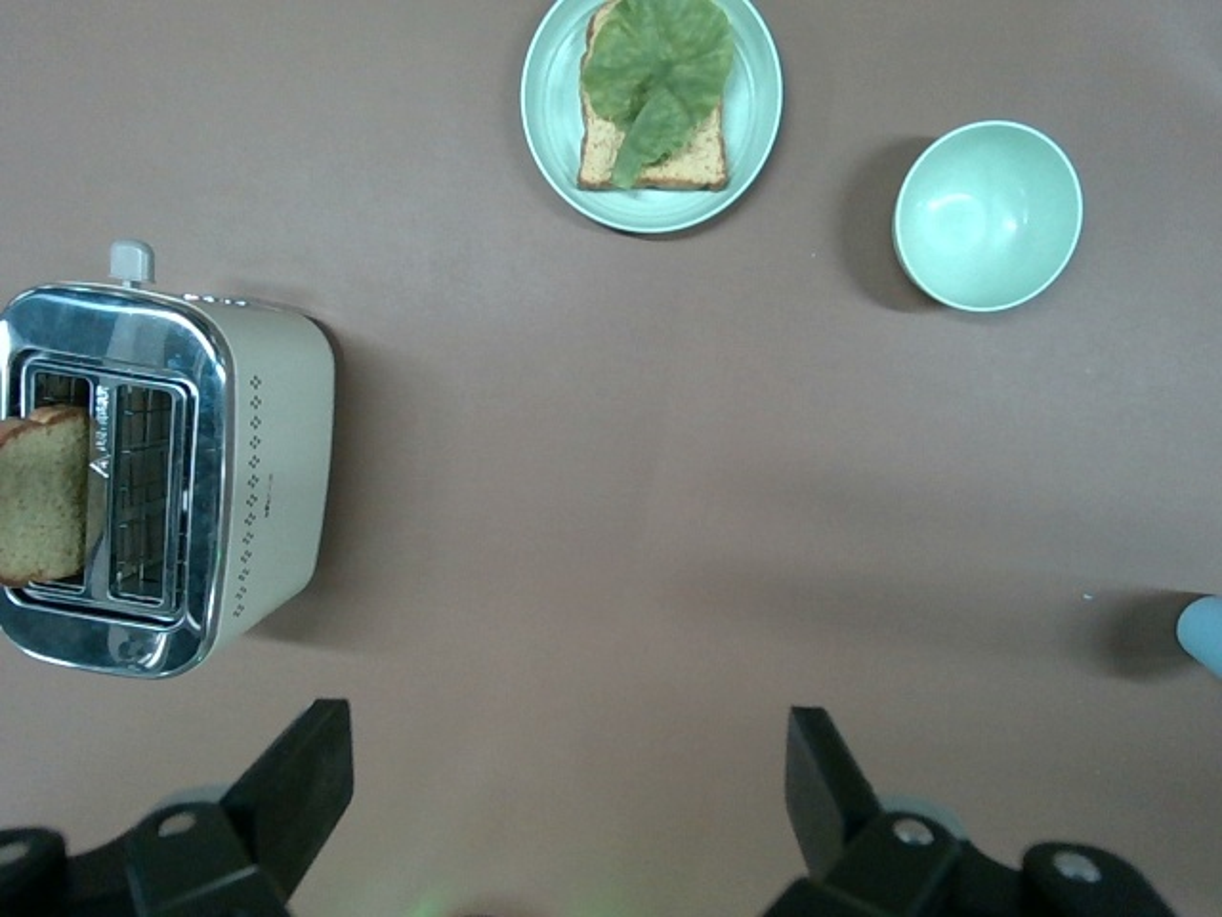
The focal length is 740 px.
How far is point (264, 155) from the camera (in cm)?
59.6
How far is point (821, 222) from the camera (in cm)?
59.1
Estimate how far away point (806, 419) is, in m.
0.616
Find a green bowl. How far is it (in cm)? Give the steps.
Position in the image: (990, 199)
Endpoints: (988, 121), (988, 310)
Apparent size = 310 - 121 = 189 px
Physical size ≈ 13.5 cm
Distance from the camera = focal length · physical size / apparent size = 740 · 13.5 / 189 = 52.9 cm
